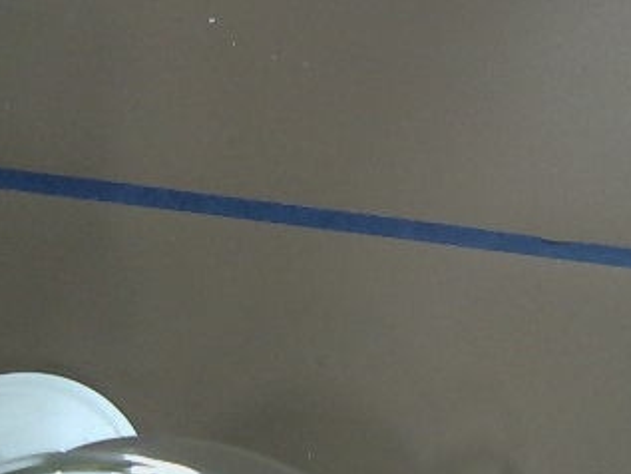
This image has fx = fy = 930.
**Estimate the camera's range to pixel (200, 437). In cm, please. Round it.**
41 cm.

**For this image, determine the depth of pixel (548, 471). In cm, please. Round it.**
41 cm.

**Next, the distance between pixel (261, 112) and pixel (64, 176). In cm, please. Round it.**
9 cm.

